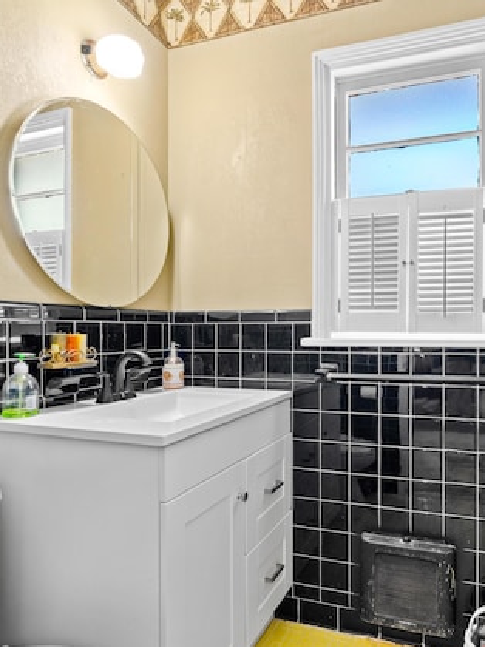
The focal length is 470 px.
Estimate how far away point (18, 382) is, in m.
1.313
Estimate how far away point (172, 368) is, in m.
1.922
